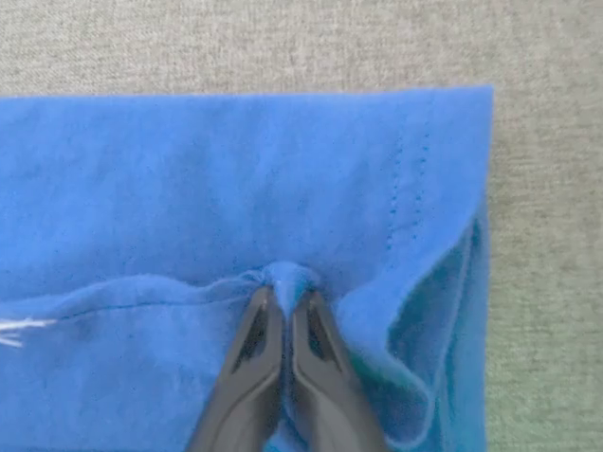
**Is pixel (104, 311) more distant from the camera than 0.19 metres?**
no

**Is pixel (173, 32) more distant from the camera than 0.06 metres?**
yes

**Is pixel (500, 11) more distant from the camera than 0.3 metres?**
no

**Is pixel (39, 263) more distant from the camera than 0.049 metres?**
yes

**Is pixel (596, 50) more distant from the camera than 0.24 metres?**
no

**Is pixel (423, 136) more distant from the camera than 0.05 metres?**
yes

